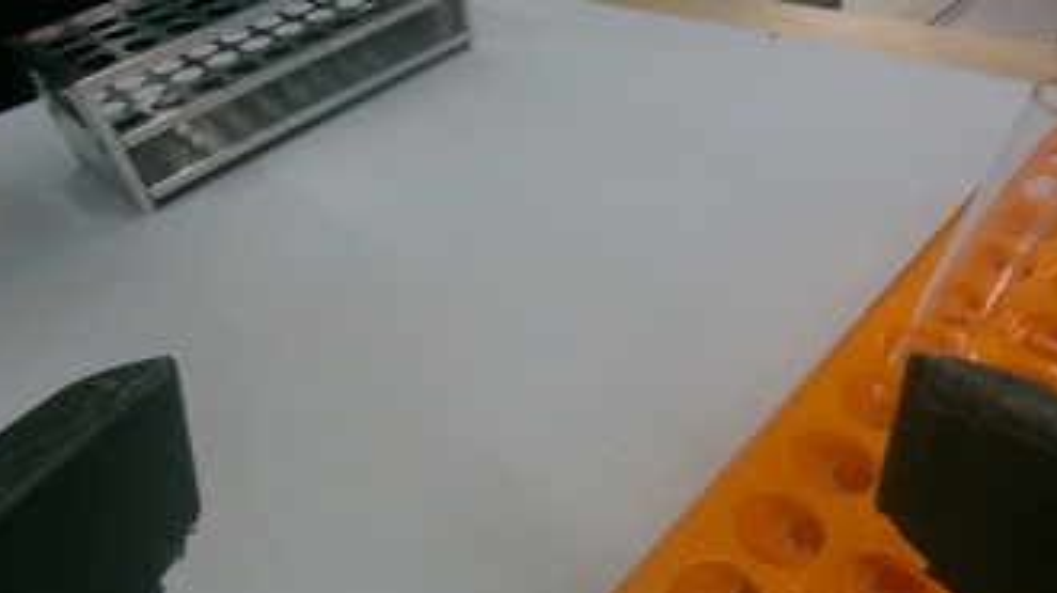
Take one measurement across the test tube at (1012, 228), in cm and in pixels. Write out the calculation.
True size ~ 1.6 cm
Endpoints: (972, 203), (1037, 244)
Size in pixels = sqrt((1037 - 972)**2 + (244 - 203)**2) = 77 px
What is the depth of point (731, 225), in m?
0.298
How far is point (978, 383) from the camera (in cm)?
7.3
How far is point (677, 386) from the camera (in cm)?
24.1
